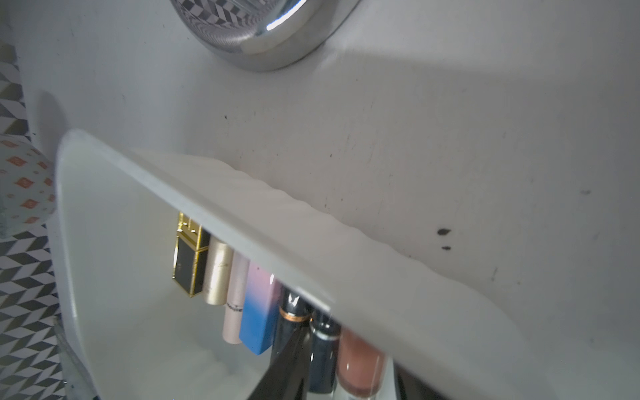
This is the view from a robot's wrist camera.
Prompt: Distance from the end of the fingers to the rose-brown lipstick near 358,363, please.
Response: 1.7 cm

